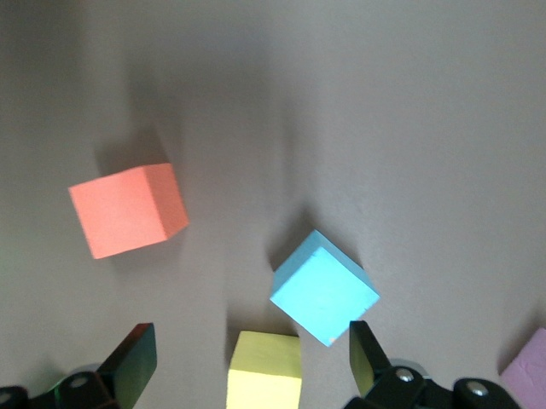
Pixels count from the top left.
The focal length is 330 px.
**In screen terms, is the light blue block at (x=323, y=288) up or down from the orange block at (x=127, y=210)?**
Down

**To place the orange block at (x=127, y=210) at the light blue block at (x=323, y=288), which direction across the image would it travel, left or right?**
Right

**Is the gripper's fingertip position short of the light blue block at (x=323, y=288) after moving 0.04 m forward?**
Yes

